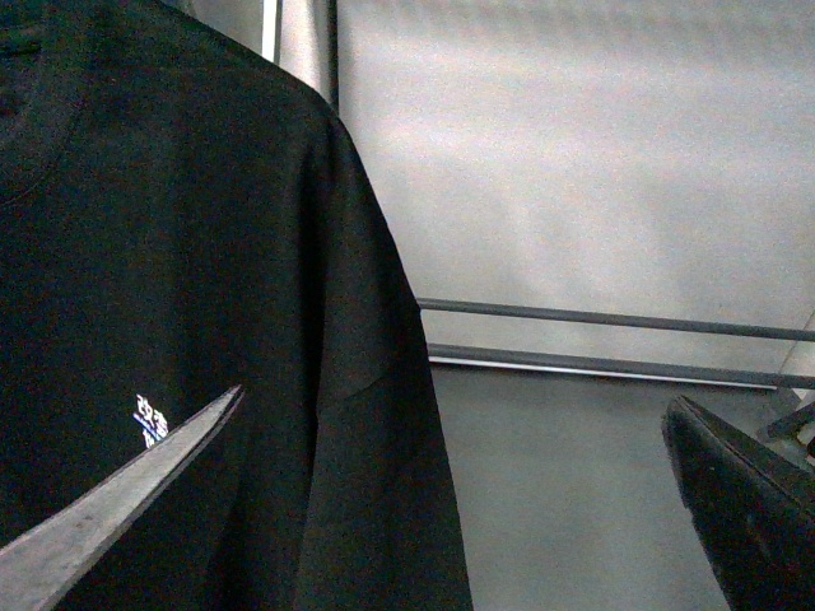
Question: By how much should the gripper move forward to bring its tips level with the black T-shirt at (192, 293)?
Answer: 11.2 cm

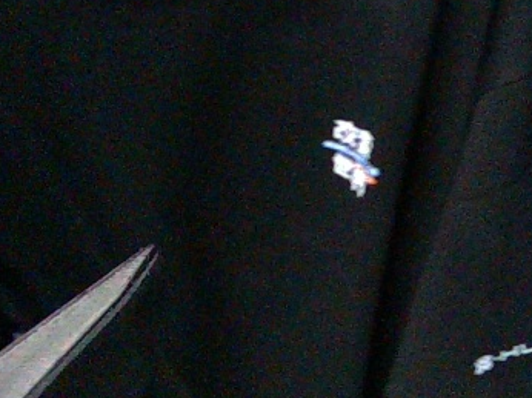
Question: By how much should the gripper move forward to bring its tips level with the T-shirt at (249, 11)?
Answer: 21.0 cm

